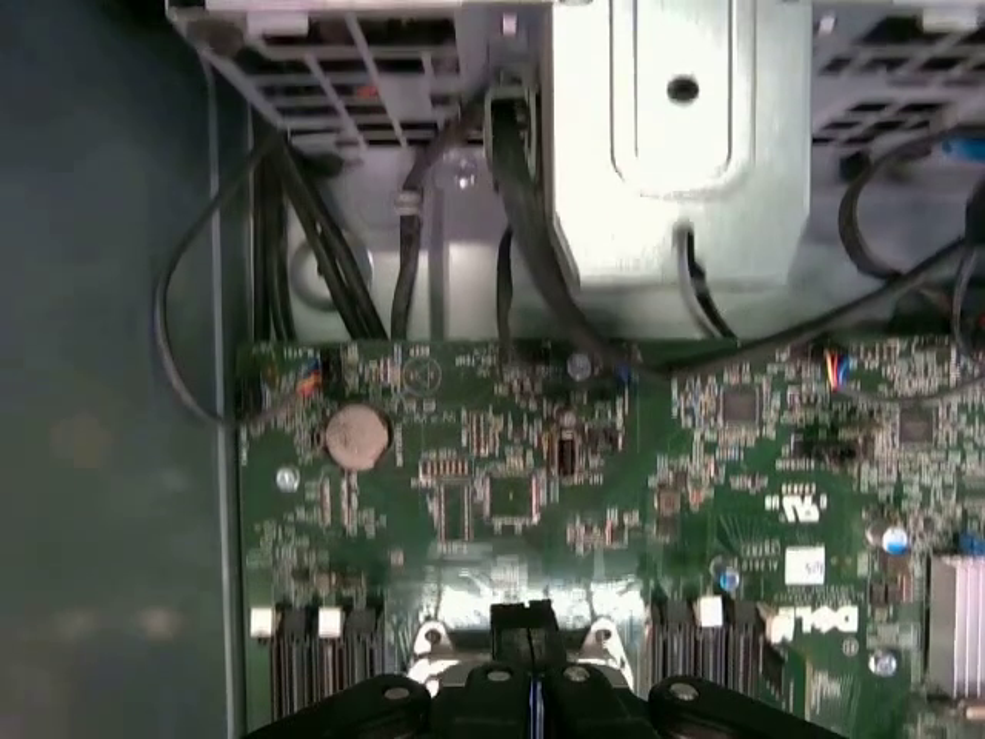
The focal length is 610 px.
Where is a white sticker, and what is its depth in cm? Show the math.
Position in the image: (802, 561)
Edge pixels: (785, 565), (824, 565)
Size in pixels = 824 − 785 = 39 px
Real size ≈ 1.3 cm
Depth = focal length × real size ÷ size in pixels = 610 × 1.3 ÷ 39 = 20.3 cm
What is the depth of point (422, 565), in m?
0.199
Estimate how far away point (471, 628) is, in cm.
19.9
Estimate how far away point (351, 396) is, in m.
0.196
